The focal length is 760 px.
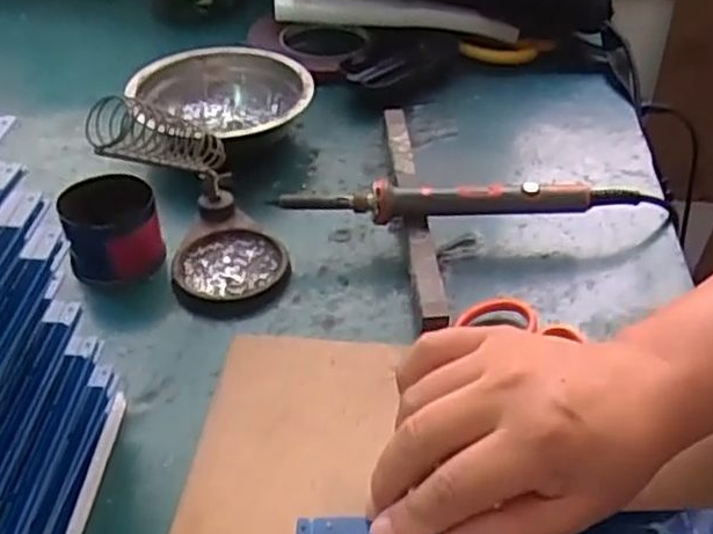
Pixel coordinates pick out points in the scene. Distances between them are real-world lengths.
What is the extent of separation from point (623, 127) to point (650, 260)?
0.459ft

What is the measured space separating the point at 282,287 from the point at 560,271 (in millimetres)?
173

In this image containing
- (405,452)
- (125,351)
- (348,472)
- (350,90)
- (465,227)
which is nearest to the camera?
(405,452)

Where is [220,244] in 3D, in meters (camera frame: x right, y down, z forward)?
(-0.081, -0.014, 0.470)

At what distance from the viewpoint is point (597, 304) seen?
436mm

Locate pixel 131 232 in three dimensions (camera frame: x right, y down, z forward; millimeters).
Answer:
(-126, -20, 444)

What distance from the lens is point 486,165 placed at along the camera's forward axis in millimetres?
536

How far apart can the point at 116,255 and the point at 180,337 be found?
6.3 centimetres

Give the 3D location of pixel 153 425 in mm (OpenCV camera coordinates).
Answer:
(-97, 76, 382)

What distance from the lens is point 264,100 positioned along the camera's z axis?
573 mm

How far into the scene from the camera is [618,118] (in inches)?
22.37

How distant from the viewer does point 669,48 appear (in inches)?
28.65

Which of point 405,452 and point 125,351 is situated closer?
point 405,452

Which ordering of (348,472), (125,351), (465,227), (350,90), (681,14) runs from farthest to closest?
(681,14)
(350,90)
(465,227)
(125,351)
(348,472)

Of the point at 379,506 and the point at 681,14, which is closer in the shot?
the point at 379,506

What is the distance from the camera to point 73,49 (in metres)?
0.683

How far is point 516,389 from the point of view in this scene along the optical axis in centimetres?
28.4

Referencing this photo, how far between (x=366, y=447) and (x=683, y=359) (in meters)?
0.150

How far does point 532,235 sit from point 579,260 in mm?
34

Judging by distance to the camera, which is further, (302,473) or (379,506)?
(302,473)

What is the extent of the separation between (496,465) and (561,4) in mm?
483

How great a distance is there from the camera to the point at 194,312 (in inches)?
17.19

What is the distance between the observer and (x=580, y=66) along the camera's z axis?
0.614 metres
